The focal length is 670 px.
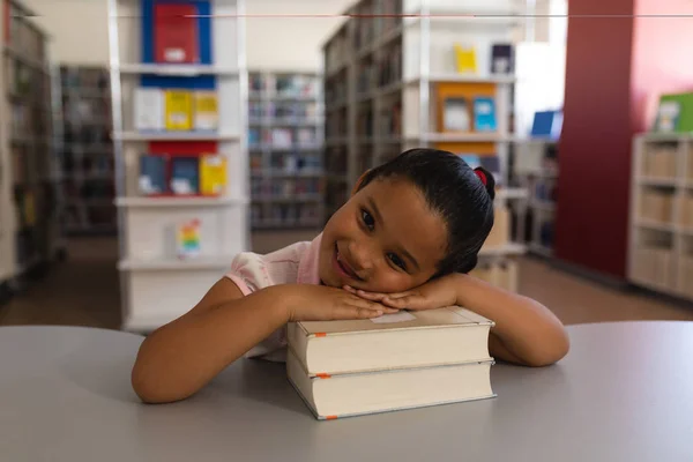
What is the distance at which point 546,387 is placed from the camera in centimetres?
73

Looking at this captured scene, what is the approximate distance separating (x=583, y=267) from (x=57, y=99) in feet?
20.1

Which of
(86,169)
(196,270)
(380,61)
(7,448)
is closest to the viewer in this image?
(7,448)

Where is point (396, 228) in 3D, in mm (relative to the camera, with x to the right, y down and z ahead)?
(50, -3, 671)

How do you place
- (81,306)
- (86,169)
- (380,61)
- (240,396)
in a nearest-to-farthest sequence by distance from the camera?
(240,396) → (81,306) → (380,61) → (86,169)

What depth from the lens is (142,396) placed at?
0.65 m

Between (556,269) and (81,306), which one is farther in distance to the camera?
(556,269)

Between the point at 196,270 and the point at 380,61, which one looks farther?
the point at 380,61

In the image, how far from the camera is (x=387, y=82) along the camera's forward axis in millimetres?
4520

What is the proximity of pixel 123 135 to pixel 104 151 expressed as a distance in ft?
17.4

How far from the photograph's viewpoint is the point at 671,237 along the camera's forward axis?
15.0 feet

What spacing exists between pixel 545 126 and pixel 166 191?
182 cm

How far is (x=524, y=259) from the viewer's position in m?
5.99

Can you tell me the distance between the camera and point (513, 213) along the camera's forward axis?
6707 mm

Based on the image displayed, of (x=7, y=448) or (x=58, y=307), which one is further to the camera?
(x=58, y=307)

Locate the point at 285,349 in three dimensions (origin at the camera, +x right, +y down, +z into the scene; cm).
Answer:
(-7, 14, 77)

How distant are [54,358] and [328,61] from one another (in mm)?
6984

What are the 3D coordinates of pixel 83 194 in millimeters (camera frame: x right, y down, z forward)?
(-3135, -434, 8031)

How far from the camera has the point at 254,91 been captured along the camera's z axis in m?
8.73

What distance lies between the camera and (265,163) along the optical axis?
28.9ft

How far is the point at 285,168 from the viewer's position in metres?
8.87

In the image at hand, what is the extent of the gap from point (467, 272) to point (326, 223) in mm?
199

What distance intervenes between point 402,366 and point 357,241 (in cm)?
14
